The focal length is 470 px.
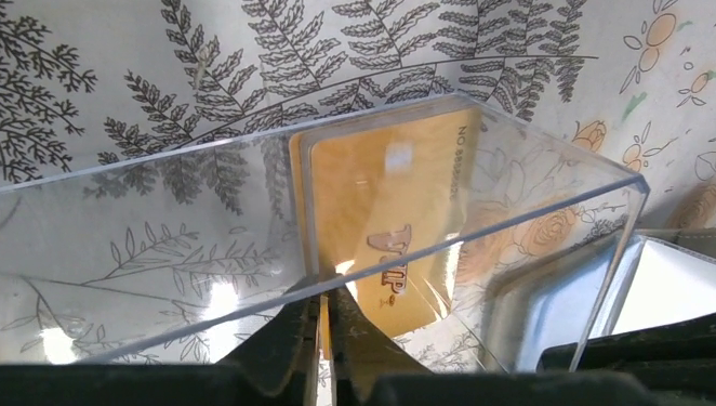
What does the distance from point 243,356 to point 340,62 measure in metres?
0.079

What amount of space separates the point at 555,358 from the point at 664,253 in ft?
0.416

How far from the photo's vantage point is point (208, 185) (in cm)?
12.4

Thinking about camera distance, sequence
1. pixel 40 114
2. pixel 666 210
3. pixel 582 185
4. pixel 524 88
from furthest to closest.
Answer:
pixel 666 210
pixel 582 185
pixel 524 88
pixel 40 114

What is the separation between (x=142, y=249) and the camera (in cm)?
12.5

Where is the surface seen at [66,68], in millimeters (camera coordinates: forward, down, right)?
(97, -29, -62)

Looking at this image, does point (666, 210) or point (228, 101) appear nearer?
point (228, 101)

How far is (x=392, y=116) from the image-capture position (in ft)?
0.454

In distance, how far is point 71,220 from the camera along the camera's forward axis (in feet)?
0.369

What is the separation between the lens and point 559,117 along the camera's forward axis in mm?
172

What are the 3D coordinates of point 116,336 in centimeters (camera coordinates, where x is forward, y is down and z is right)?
(13.3, 4.0, -7.3)

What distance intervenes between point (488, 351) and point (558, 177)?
9.8 cm

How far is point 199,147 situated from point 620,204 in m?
0.190

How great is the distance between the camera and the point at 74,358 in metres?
0.130

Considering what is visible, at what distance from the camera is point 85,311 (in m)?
0.125

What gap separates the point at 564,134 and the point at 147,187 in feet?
0.478

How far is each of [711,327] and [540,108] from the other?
8.3 centimetres

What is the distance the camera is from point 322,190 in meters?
0.135

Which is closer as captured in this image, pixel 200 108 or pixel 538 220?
pixel 200 108

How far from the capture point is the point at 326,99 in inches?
5.04

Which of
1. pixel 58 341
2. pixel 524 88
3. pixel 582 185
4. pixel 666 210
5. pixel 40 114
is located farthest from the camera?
pixel 666 210

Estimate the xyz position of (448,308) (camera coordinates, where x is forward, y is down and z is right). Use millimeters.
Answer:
(200, 45, 38)

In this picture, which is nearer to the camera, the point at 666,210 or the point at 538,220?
the point at 538,220
